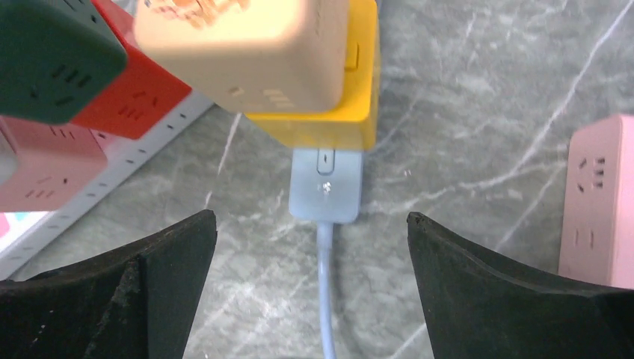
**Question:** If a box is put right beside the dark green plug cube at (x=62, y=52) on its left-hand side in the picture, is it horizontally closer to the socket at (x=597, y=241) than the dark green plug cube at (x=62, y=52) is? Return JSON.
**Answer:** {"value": "no"}

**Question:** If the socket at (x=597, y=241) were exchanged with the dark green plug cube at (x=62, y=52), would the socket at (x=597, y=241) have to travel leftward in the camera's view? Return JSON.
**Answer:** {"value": "yes"}

